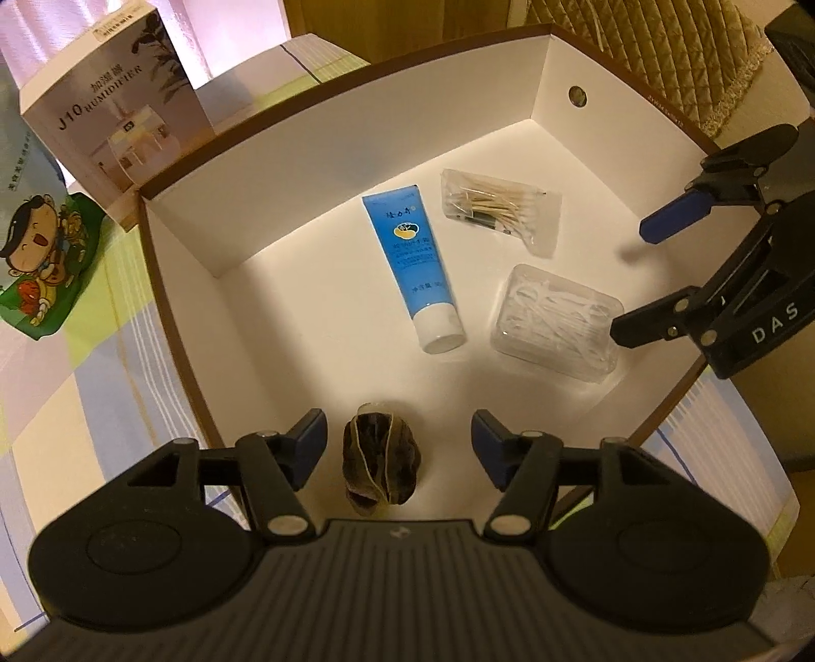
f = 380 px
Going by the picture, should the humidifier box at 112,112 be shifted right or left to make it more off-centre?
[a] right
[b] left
[b]

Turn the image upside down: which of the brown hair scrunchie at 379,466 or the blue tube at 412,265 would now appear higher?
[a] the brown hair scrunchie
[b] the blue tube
[a]

